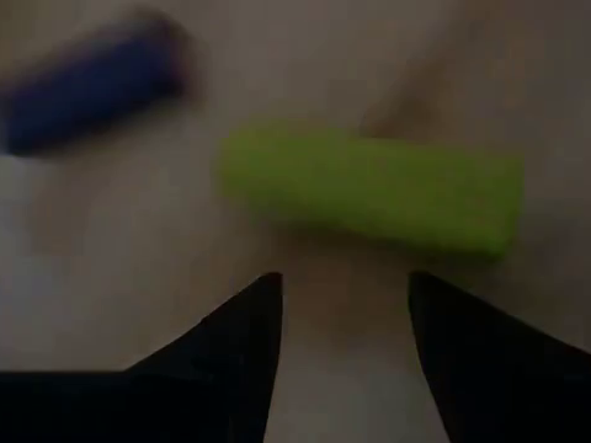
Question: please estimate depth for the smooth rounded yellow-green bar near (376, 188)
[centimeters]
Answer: It's 9.9 centimeters away.

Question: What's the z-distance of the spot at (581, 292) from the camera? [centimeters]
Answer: Somewhere near 10.1 centimeters.

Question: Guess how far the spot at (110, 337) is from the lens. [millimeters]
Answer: Depth: 146 millimeters.

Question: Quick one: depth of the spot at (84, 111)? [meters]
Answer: Around 0.130 meters.

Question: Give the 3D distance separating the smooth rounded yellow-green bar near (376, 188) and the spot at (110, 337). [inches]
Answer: About 4.4 inches.

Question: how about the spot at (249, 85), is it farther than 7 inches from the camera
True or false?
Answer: false

